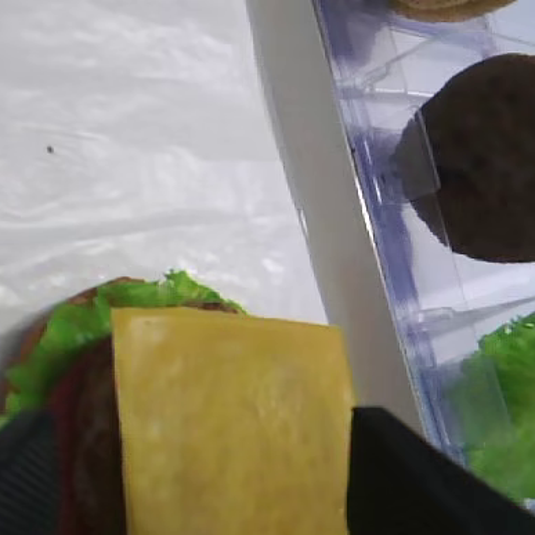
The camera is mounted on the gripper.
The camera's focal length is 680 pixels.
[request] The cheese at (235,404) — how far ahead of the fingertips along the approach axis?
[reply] 47 mm
